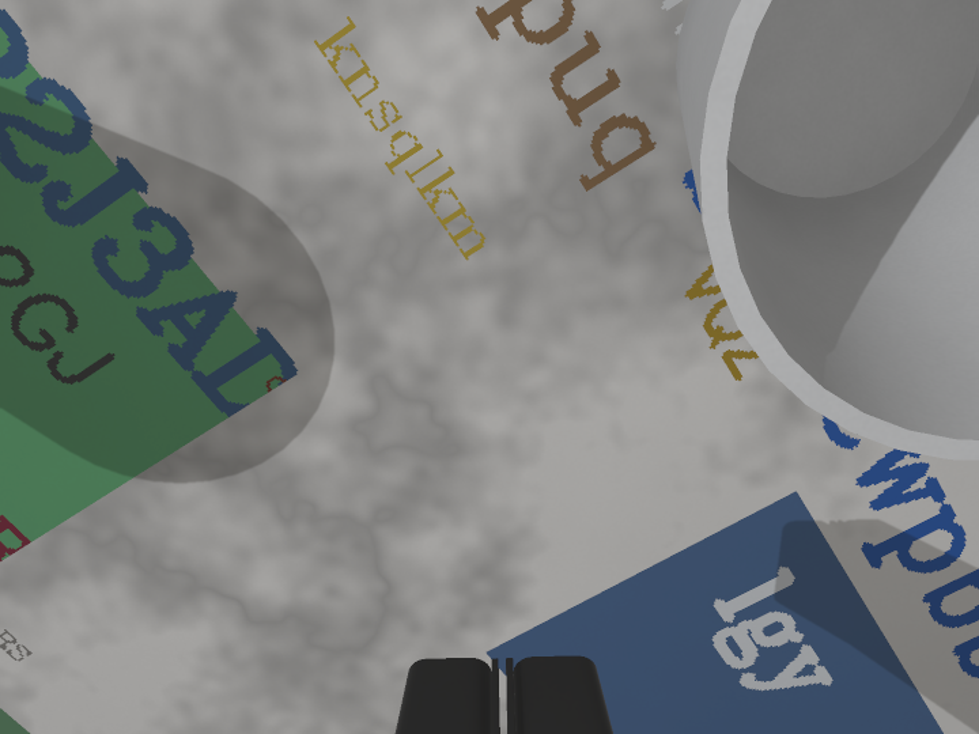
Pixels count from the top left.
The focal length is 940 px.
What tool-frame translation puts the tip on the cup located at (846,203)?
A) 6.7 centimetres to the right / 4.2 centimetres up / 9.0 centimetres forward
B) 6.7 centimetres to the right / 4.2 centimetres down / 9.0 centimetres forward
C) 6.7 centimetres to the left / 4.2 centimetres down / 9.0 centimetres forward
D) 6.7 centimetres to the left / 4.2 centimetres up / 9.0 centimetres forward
A) 6.7 centimetres to the right / 4.2 centimetres up / 9.0 centimetres forward

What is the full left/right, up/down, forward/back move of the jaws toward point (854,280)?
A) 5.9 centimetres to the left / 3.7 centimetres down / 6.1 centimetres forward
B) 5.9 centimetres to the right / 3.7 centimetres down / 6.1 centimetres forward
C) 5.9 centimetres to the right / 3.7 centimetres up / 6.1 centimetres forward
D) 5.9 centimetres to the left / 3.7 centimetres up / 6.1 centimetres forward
C) 5.9 centimetres to the right / 3.7 centimetres up / 6.1 centimetres forward

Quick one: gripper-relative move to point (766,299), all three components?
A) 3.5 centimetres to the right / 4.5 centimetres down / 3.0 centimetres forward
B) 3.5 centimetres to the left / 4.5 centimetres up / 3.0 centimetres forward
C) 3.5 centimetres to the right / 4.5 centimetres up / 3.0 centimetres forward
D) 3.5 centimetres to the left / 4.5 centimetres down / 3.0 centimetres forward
C) 3.5 centimetres to the right / 4.5 centimetres up / 3.0 centimetres forward

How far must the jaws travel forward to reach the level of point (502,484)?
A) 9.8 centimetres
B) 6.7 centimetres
A) 9.8 centimetres

